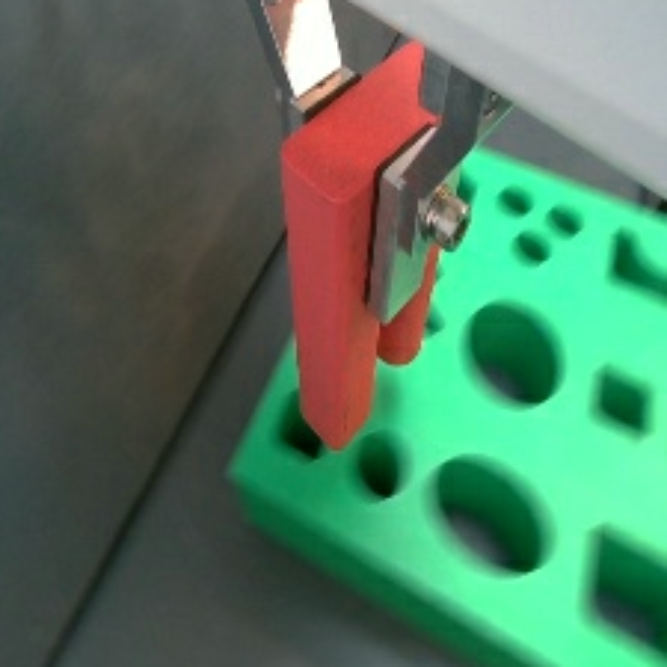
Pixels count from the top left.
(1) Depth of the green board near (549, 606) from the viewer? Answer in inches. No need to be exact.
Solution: 8 inches
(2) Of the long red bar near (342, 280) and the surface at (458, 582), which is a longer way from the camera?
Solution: The surface at (458, 582)
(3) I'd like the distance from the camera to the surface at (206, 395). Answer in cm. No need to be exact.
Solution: 30 centimetres
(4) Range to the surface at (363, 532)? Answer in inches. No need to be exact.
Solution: 8 inches
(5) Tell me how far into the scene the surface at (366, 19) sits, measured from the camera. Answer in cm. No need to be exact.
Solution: 44 centimetres
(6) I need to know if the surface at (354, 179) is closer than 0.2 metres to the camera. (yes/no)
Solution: Yes
